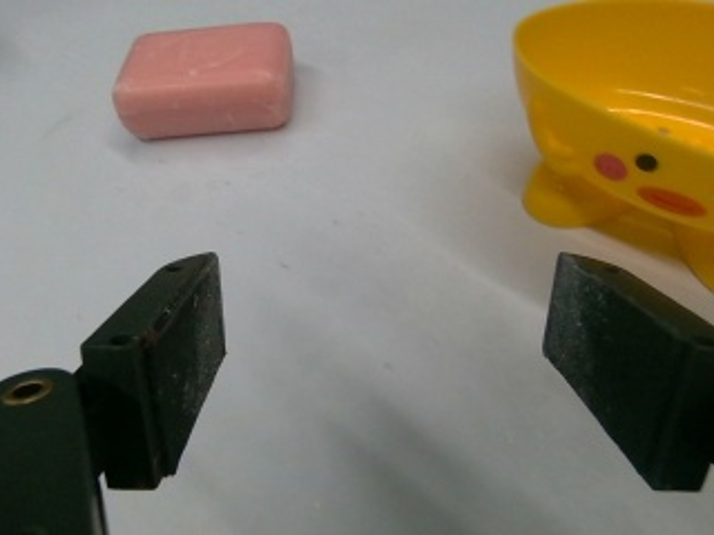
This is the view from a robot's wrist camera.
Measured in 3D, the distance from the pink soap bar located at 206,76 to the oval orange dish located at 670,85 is 178 millimetres.
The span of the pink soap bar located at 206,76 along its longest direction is 76 millimetres.
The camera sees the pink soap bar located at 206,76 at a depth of 207 millimetres.
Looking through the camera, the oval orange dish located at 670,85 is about 168 millimetres away.
